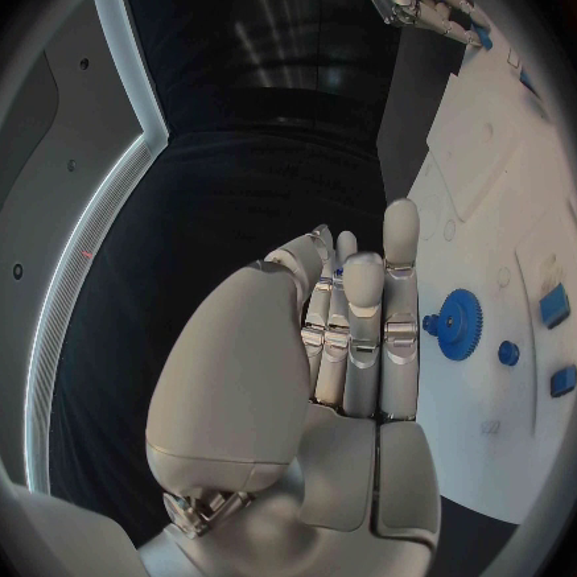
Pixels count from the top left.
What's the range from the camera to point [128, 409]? Approximately 51.3 centimetres
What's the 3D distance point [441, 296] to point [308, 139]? Approximately 108.5 centimetres
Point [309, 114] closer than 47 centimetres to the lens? No
